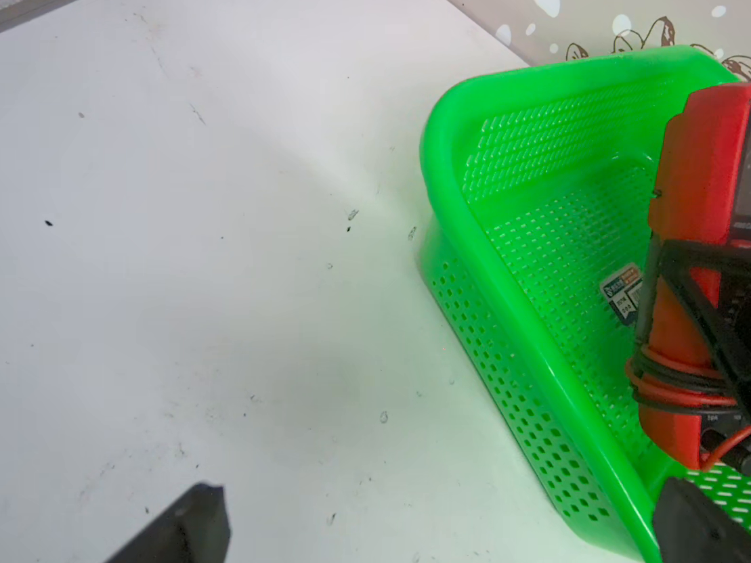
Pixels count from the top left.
Input: On which side of the sticker @ [620, 289], left or right as the camera sees it, should a brace go so it doesn't tip when the gripper pulls it sideways?
Output: left
Input: Suppose a camera move to centre the bright green basket @ [539, 151] is too small. Which side of centre will the bright green basket @ [539, 151] still be on, left or right?
Output: right
